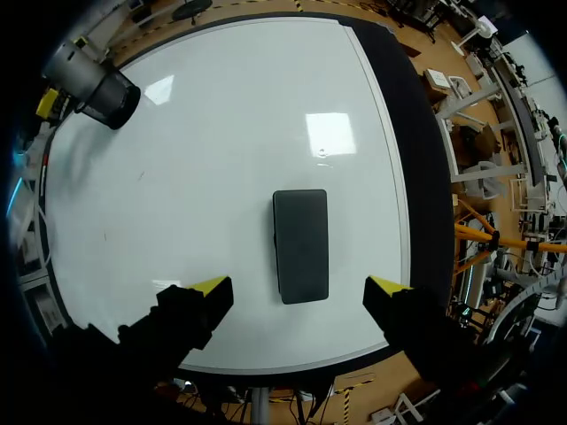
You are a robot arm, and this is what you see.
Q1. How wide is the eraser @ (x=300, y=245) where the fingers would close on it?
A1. 4.6cm

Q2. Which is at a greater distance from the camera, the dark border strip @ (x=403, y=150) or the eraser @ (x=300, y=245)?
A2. The dark border strip

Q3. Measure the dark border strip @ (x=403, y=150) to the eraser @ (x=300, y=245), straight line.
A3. 19.5cm

